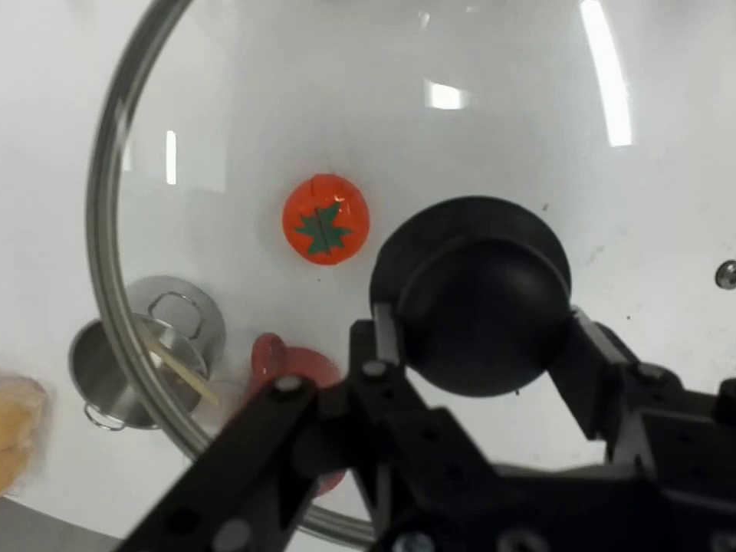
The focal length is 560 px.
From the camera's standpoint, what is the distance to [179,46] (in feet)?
1.216

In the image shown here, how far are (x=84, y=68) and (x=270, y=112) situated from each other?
0.126 meters

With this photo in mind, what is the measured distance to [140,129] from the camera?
0.393 meters

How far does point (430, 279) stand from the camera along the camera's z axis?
0.160m

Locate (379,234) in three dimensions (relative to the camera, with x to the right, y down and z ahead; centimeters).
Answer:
(0.9, -3.1, 42.2)

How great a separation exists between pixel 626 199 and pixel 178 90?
0.324 meters

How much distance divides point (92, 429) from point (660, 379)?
50.6cm

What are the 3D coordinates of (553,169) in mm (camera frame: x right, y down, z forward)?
(131, -76, 398)

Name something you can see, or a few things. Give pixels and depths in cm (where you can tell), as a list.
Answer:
- red-orange tomato (326, 222): 38.1 cm
- black knob (484, 314): 16.0 cm
- wooden stick (182, 372)

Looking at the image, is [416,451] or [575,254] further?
[575,254]

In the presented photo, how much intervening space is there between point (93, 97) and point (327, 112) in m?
0.161

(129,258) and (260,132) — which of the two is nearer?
(260,132)

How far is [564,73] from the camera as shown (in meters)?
0.371

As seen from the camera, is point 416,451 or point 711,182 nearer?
point 416,451

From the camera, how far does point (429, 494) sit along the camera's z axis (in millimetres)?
84

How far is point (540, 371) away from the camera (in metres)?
0.166

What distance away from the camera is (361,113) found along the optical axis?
0.385 meters

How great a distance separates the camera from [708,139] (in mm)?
387
